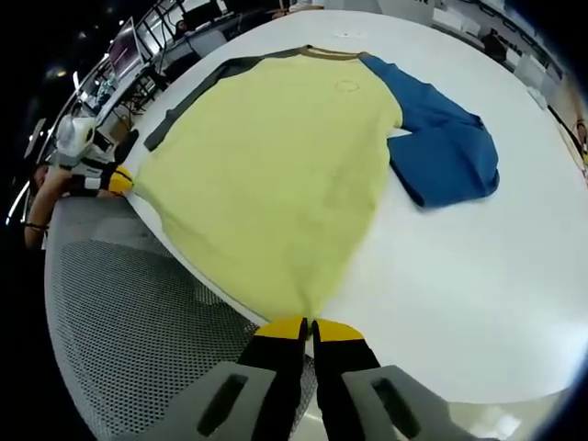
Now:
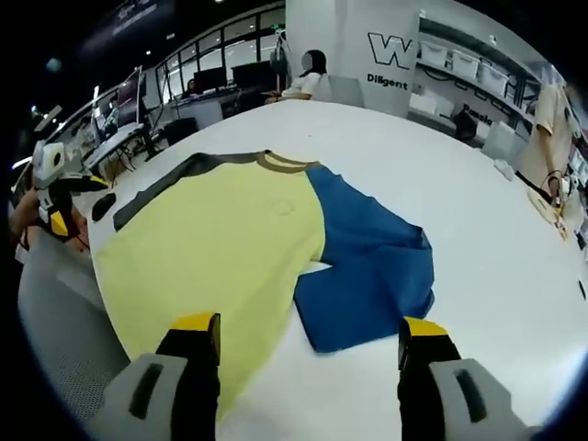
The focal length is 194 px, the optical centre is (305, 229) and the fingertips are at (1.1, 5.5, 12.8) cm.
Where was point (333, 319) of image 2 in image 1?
[430, 177]
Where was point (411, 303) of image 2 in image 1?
[484, 172]
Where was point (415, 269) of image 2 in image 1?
[481, 145]
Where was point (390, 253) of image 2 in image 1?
[459, 127]
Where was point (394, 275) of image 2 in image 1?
[467, 147]
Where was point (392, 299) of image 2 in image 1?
[472, 166]
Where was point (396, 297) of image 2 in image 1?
[474, 164]
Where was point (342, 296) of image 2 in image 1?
[431, 158]
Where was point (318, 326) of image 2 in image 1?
[419, 182]
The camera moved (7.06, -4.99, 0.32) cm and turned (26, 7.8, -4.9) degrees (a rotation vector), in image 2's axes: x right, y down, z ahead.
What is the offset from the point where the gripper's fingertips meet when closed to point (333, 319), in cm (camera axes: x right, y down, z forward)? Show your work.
In image 1: (430, 177)
Lens distortion: too large to triangulate
Estimated depth ≈ 16.8 cm
Right of the camera ≈ 2.7 cm
Down from the camera ≈ 8.5 cm
From the fingertips = (right, down, depth) - fingertips = (2.7, 8.5, 16.8) - (1.1, 5.5, 12.8) = (1.6, 3.0, 4.0) cm
Between the fingers? no
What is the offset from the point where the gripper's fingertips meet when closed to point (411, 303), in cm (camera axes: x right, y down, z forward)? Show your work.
In image 1: (484, 172)
Lens distortion: too large to triangulate
Estimated depth ≈ 16.8 cm
Right of the camera ≈ 10.9 cm
Down from the camera ≈ 7.6 cm
From the fingertips = (right, down, depth) - fingertips = (10.9, 7.6, 16.8) - (1.1, 5.5, 12.8) = (9.8, 2.1, 4.0) cm
Between the fingers? no
